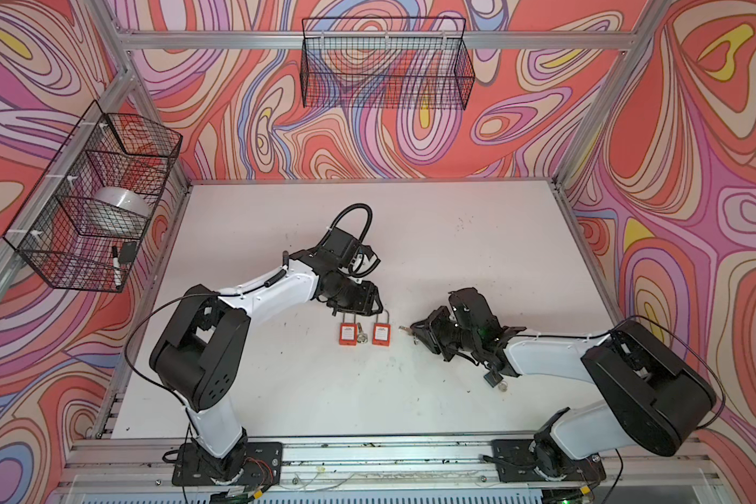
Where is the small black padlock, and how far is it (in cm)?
(493, 378), 85.0 cm
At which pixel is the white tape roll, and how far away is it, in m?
(125, 212), 0.716 m
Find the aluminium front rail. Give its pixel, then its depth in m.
(123, 465), 0.753 m
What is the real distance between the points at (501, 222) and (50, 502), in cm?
116.8
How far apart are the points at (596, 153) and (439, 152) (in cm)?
43.6
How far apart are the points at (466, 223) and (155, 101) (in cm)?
91.1
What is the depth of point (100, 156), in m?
0.755
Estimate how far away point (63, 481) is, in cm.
72.9
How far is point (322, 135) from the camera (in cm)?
115.3
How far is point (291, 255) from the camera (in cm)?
67.0
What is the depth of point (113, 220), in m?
0.730
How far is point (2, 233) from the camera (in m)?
0.585
